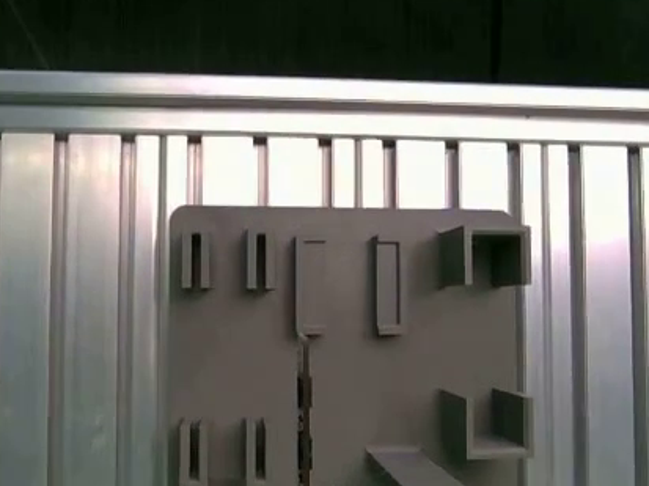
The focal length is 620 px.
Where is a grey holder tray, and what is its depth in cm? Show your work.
Location: (403, 296)
Opposite edges: (167, 395), (528, 398)
Size in the image = sqrt((528 - 167)^2 + (398 - 395)^2) = 361 px
True size ≈ 20.1 cm
Distance = focal length * true size / size in the image = 620 * 20.1 / 361 = 34.5 cm
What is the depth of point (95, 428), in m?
0.36
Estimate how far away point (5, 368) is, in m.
0.36
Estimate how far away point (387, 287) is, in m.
0.36
